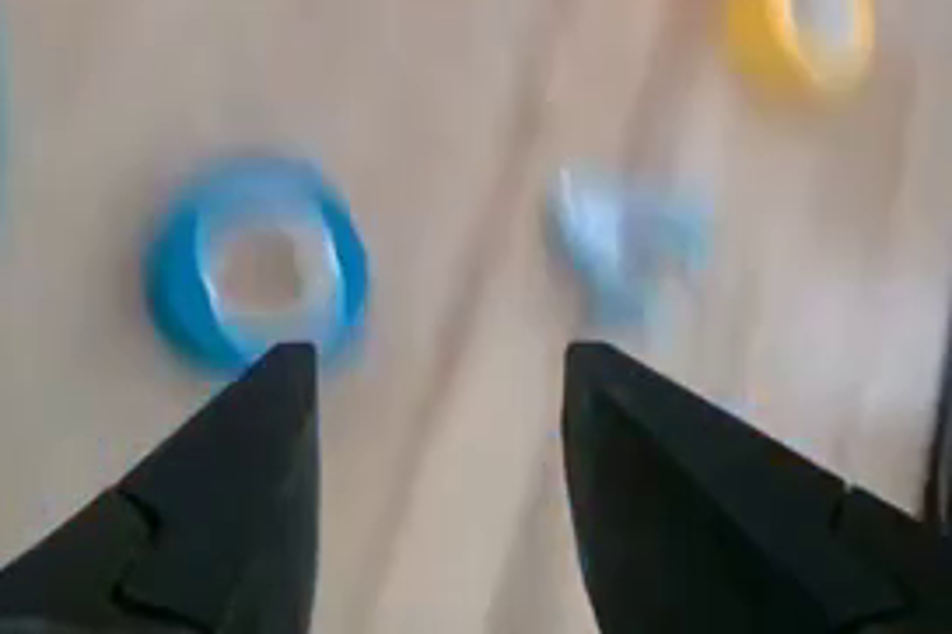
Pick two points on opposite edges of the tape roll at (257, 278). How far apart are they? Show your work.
Physical size ≈ 6.3 cm
Opposite edges: (149, 278), (363, 246)
Size in pixels = √((363 - 149)² + (278 - 246)²) = 216 px
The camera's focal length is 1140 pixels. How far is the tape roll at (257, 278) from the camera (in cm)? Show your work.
Depth = focal length · physical size / size in pixels = 1140 · 6.3 / 216 = 33.2 cm
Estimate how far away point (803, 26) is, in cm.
44.4
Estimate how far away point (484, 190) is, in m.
0.387
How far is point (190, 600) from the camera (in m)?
0.060
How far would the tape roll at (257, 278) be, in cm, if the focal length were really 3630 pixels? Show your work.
Depth = focal length · physical size / size in pixels = 3630 · 6.3 / 216 = 105.9 cm
